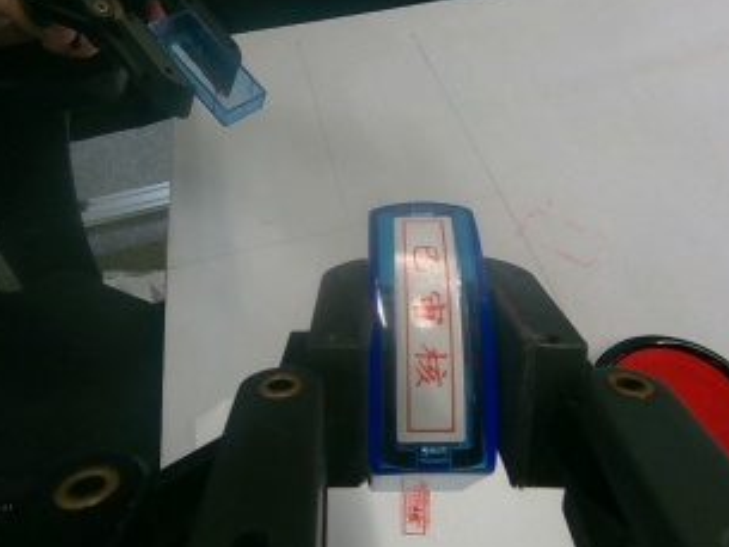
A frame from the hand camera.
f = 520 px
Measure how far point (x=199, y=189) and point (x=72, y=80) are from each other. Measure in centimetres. approx 9.4 cm
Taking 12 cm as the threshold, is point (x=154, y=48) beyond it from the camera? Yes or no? Yes.
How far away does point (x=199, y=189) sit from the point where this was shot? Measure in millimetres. I'd estimate 338 mm.
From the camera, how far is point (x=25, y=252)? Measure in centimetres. That's 41.8 cm.
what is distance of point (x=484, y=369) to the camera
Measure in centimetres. Its depth is about 8.5 cm.
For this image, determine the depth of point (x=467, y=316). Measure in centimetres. That's 8.7 cm.
